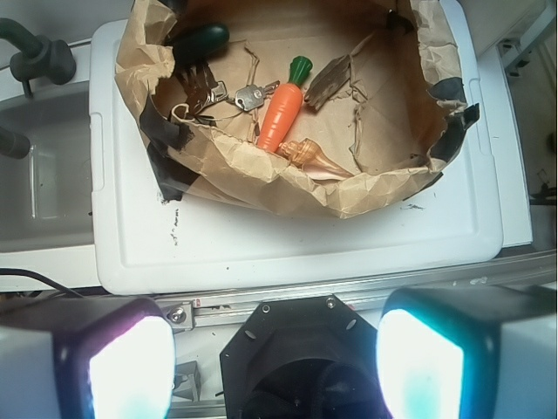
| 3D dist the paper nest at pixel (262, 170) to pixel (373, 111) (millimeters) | 172 |
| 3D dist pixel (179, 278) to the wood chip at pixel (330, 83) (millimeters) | 244 |
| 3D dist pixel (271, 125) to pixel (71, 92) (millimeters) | 222 |
